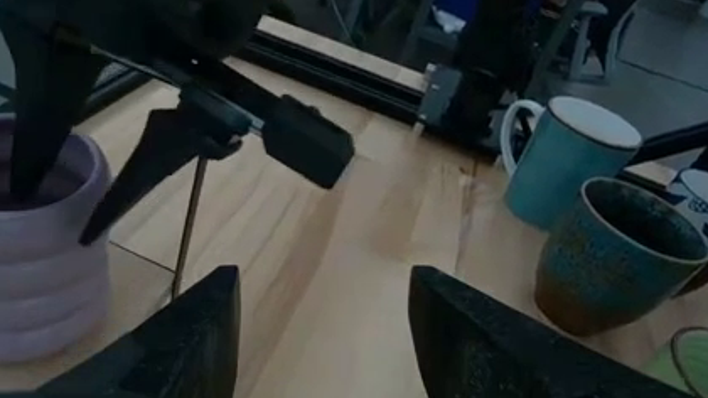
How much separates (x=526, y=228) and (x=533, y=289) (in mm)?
96

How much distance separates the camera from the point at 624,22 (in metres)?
2.705

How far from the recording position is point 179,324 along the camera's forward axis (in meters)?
0.076

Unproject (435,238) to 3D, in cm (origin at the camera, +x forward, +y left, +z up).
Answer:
(54.7, -7.8, -3.9)

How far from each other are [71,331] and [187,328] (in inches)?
9.08

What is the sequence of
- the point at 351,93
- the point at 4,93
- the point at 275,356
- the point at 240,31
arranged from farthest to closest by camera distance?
the point at 4,93 > the point at 351,93 > the point at 275,356 > the point at 240,31

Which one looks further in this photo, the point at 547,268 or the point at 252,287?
the point at 547,268

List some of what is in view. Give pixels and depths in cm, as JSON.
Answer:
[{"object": "ribbed lilac mug", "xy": [12, 253], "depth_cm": 21.1}]

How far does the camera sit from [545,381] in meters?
0.066

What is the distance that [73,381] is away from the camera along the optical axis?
59mm

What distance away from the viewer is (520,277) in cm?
53.9

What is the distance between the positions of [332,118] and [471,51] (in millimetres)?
178

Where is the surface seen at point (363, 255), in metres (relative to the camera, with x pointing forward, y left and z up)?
(0.492, -0.007, -0.050)

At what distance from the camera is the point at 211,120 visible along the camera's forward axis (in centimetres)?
19.3

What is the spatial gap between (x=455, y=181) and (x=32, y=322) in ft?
1.609

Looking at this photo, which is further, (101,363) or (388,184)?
(388,184)

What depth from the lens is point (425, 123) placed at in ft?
2.304

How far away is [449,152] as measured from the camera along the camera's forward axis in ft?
2.272
